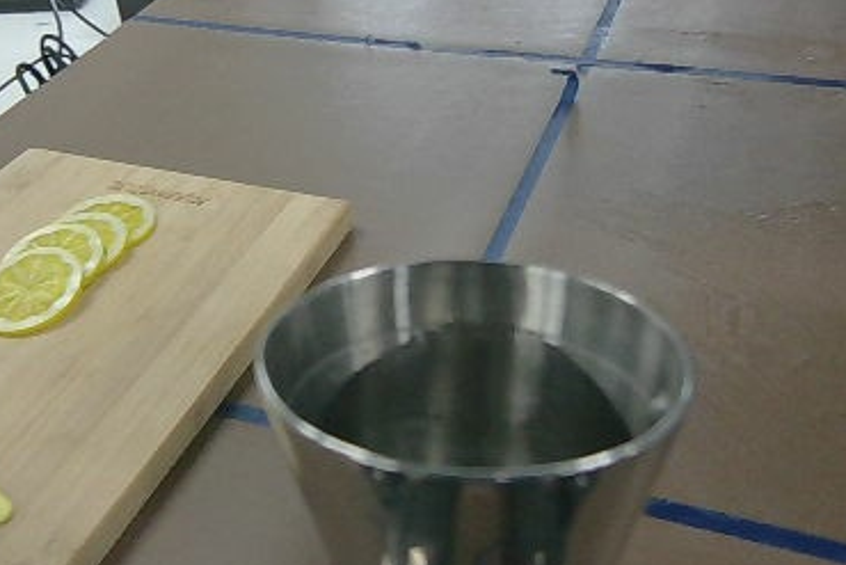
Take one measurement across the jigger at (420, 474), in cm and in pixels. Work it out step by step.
Actual size ≈ 4.4 cm
Endpoints: (293, 474), (655, 474)
Apparent size = 655 − 293 = 362 px
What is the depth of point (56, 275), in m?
0.587
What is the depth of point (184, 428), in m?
0.486
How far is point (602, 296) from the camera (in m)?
0.163
